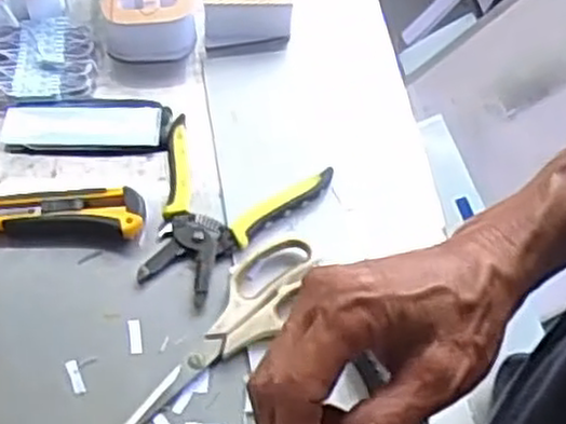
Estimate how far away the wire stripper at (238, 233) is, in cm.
62.5
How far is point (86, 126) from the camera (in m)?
0.68
